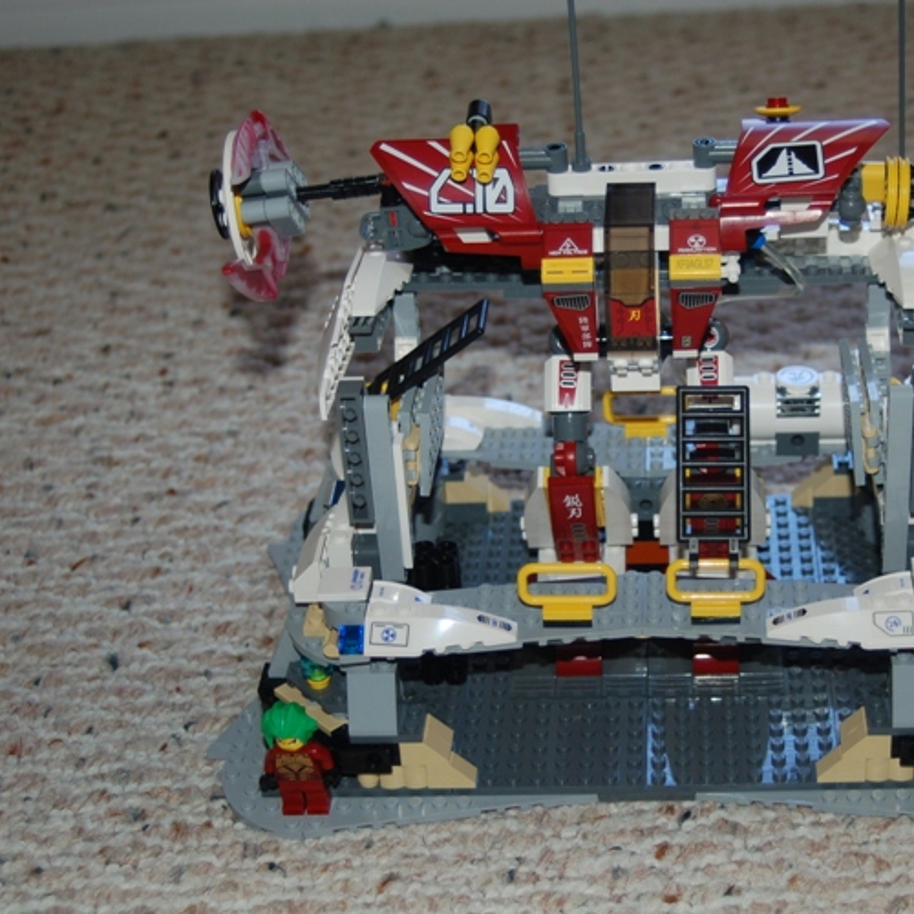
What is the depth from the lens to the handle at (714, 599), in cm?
64.3
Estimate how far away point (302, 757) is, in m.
0.634
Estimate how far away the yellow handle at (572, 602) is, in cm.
64.3
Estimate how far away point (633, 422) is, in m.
0.736
